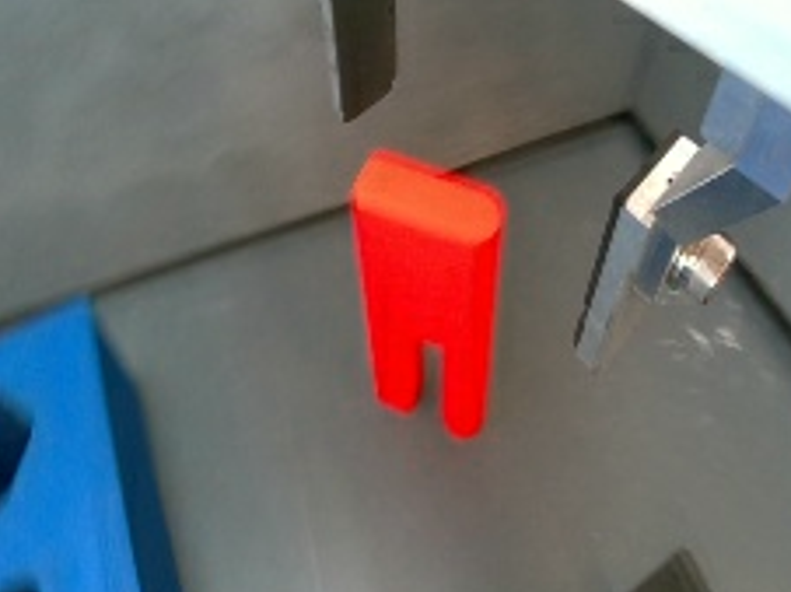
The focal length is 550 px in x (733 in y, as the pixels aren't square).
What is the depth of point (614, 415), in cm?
26.3
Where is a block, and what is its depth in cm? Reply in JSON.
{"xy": [428, 239], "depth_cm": 18.8}
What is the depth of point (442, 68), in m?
0.326
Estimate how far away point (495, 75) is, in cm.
33.5
